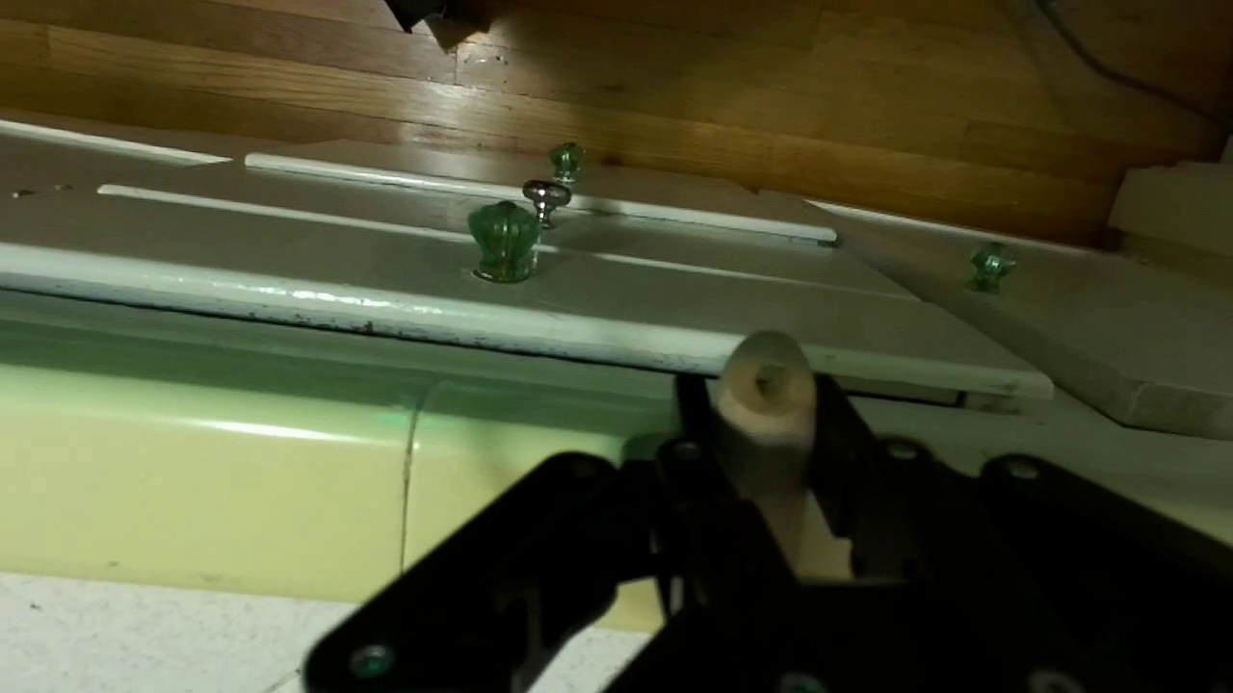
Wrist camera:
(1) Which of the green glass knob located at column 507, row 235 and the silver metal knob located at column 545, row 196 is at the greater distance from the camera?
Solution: The silver metal knob
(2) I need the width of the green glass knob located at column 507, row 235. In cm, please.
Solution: Roughly 2.5 centimeters
